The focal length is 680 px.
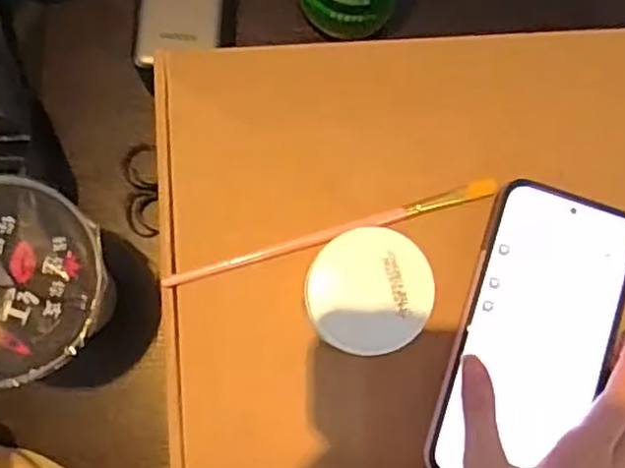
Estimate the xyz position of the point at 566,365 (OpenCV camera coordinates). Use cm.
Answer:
(12.8, 6.6, 34.3)

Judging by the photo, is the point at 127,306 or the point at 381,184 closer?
the point at 381,184

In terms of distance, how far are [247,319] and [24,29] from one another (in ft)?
0.862

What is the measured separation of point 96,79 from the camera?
1.527ft

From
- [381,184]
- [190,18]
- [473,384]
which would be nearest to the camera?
[473,384]

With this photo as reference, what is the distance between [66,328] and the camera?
0.312 m

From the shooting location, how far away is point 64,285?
0.316m

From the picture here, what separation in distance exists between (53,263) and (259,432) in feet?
0.427

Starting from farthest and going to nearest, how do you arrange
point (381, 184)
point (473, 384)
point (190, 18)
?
point (190, 18), point (381, 184), point (473, 384)

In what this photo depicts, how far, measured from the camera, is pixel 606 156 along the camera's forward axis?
391 millimetres

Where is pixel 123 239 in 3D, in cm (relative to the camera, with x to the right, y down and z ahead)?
(-12.2, 0.3, 44.5)

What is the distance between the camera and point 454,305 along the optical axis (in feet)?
1.161

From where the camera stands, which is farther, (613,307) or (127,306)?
(127,306)

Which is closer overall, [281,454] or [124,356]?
[281,454]

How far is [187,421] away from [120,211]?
160 mm

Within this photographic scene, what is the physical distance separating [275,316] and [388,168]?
0.322ft

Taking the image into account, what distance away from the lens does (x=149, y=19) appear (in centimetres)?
42.0

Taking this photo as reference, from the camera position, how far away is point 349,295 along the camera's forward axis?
0.299 meters

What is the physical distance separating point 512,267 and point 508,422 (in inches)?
3.11

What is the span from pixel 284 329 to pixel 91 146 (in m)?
0.197

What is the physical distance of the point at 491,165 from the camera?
37.2cm

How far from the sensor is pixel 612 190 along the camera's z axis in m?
0.393

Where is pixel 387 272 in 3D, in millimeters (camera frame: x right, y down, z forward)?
(33, 17, 301)
